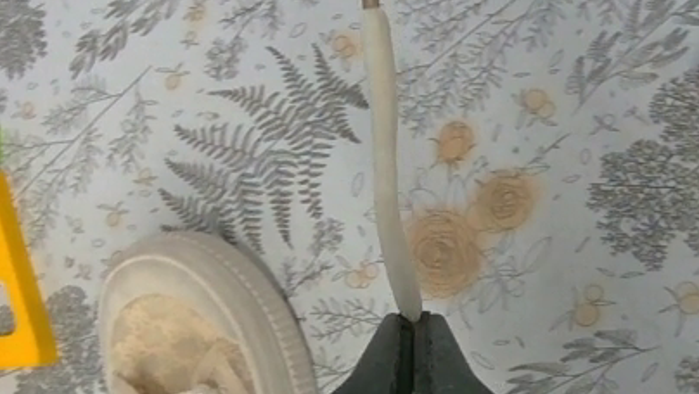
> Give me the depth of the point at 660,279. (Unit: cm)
Maybe 33.2 cm.
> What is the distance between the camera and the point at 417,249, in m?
About 0.380 m from the camera.
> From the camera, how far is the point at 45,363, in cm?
45.6 cm.
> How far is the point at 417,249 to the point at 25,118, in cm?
Best guess: 27.1 cm.
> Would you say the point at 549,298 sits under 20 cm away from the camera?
No
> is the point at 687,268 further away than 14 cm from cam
Yes
